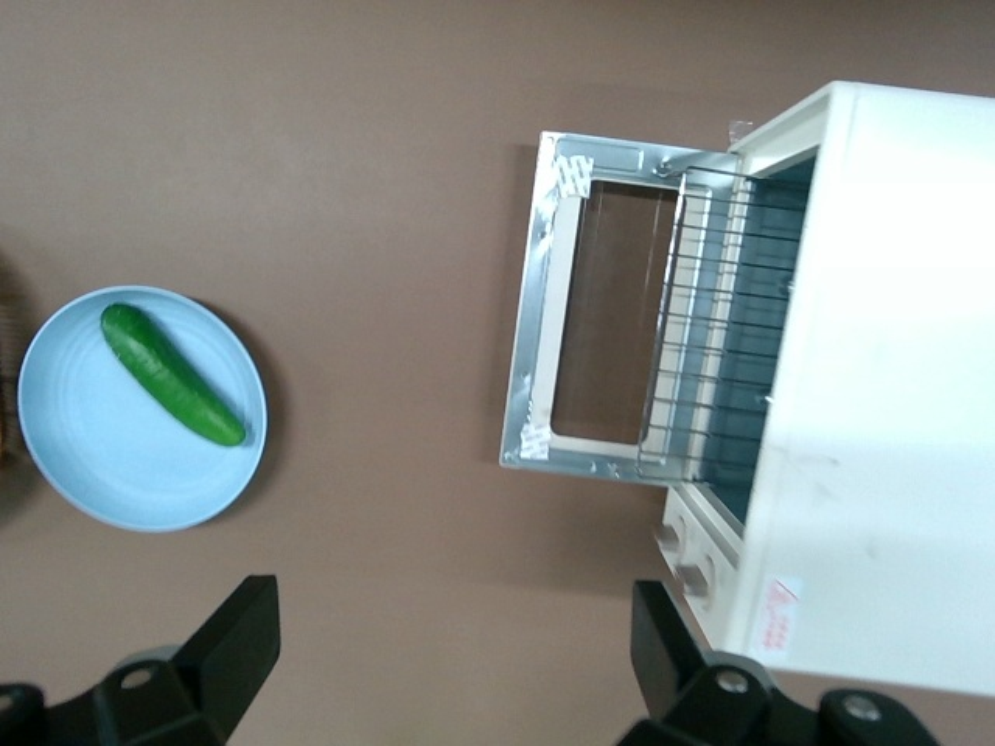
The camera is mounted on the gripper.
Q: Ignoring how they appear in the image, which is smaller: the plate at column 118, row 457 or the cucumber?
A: cucumber
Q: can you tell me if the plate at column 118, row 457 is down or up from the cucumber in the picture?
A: down
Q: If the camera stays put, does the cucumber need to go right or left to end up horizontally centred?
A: right
